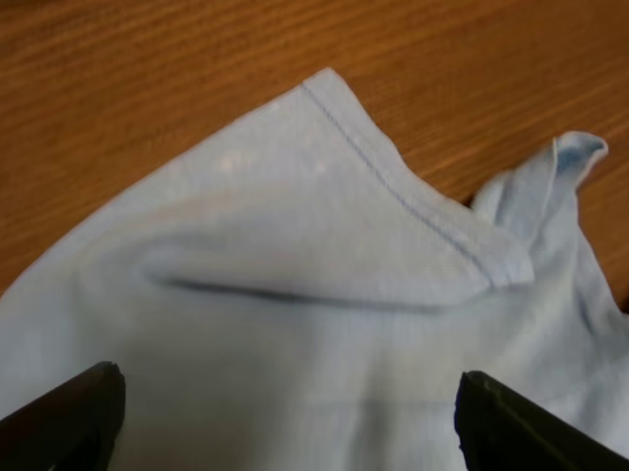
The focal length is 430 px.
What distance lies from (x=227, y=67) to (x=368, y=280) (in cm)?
11.1

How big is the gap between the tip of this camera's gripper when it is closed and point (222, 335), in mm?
58

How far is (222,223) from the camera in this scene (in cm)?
16.0

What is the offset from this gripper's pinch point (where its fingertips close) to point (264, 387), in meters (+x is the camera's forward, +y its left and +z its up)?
(0.047, 0.012, -0.017)

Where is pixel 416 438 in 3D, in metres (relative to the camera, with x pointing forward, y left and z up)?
(0.144, -0.034, -0.069)

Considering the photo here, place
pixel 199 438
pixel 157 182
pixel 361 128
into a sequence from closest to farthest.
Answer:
pixel 199 438
pixel 157 182
pixel 361 128

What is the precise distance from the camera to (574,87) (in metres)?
0.21

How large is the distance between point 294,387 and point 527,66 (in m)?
0.19

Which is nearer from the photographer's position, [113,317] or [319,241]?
[113,317]

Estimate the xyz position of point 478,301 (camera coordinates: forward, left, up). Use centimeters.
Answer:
(16.5, -6.2, -2.5)

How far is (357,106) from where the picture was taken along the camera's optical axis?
0.19m

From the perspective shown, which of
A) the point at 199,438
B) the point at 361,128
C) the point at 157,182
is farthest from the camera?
the point at 361,128

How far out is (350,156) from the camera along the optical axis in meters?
0.18

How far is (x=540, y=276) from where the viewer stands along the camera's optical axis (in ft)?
0.57

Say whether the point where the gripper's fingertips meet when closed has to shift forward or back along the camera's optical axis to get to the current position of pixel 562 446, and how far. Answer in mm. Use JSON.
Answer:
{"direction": "back", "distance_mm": 32}

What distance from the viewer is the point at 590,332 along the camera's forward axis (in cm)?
16.7

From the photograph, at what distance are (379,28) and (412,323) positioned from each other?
0.463ft

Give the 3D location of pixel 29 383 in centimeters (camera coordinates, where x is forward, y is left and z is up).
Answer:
(13.2, 9.2, -4.8)

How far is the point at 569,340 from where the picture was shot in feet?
0.54

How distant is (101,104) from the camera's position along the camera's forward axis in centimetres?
17.0

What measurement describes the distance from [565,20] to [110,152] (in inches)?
9.22

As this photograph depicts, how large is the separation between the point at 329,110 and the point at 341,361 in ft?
0.34

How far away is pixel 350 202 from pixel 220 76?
3.12 inches

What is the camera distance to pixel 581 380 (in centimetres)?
16.0

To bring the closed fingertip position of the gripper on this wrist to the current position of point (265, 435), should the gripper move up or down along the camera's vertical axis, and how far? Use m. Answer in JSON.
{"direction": "down", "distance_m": 0.031}

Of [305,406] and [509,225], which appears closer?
[305,406]
